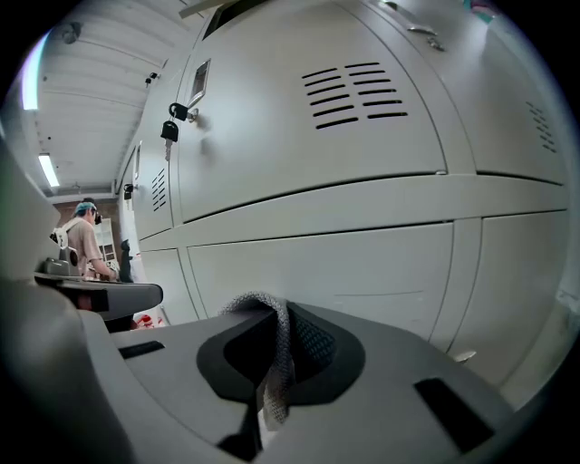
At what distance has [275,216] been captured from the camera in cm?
10.1

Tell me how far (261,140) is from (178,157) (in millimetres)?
138

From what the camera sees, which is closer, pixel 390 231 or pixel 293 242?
pixel 390 231

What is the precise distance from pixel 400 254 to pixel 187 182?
0.720 ft

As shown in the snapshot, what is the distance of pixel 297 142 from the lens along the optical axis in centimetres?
8.7

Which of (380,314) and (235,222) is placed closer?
(380,314)

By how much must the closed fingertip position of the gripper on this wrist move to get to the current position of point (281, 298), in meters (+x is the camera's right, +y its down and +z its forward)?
(0.000, 0.002, 0.003)

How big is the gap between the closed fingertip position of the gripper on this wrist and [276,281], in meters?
0.01

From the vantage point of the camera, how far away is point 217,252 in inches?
5.17

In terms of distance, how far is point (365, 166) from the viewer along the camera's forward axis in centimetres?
7.4

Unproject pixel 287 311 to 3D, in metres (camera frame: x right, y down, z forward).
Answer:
(-0.001, 0.055, 0.090)

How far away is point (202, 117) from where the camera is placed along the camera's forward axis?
0.389 feet

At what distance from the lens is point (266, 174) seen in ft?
0.33

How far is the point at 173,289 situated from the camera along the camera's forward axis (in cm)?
19.6

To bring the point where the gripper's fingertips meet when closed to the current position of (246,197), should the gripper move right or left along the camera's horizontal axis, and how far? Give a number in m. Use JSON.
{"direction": "left", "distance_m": 0.028}

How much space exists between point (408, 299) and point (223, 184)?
0.584ft

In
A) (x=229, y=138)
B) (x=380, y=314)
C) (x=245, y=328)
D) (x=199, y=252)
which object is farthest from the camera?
(x=199, y=252)

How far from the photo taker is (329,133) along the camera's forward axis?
79 mm

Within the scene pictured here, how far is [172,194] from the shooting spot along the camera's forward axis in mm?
155

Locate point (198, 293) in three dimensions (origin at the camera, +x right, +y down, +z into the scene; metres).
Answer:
(-0.125, 0.082, 0.160)

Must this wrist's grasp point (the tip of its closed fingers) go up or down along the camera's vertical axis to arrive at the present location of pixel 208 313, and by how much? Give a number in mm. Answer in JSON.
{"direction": "down", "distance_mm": 58}

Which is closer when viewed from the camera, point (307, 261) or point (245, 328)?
point (245, 328)

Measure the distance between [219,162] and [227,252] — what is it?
0.288 ft

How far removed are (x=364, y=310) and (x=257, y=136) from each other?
16.0cm

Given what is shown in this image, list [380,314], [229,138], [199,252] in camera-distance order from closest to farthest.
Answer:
1. [380,314]
2. [229,138]
3. [199,252]

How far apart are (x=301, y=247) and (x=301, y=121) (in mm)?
93

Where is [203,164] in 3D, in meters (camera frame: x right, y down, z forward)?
(-0.093, -0.075, 0.124)
